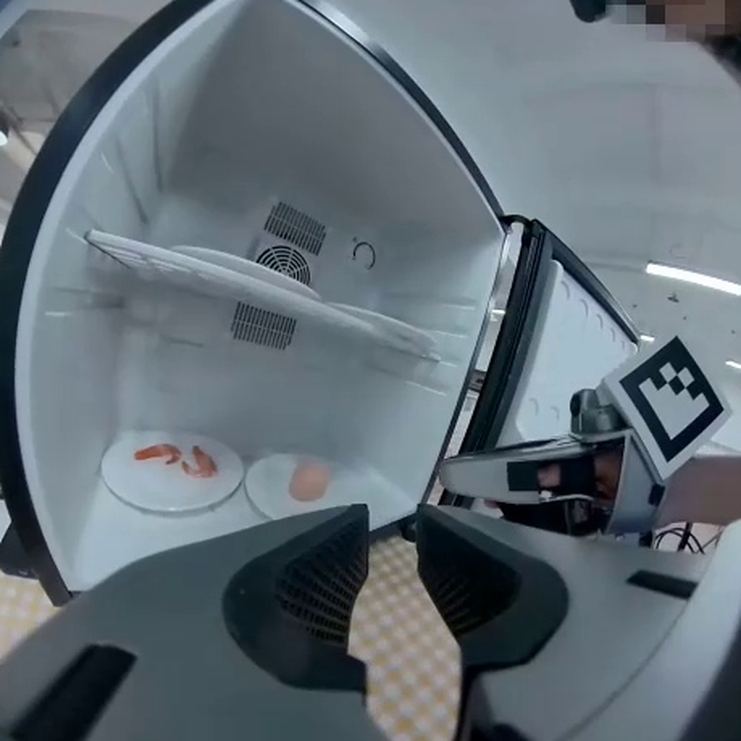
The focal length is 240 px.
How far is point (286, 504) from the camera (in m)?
0.24
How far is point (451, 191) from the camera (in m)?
0.24
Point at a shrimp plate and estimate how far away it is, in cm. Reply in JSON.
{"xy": [170, 467], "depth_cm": 20.1}
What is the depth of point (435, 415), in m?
0.32
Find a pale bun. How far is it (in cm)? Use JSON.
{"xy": [304, 485], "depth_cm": 25.0}
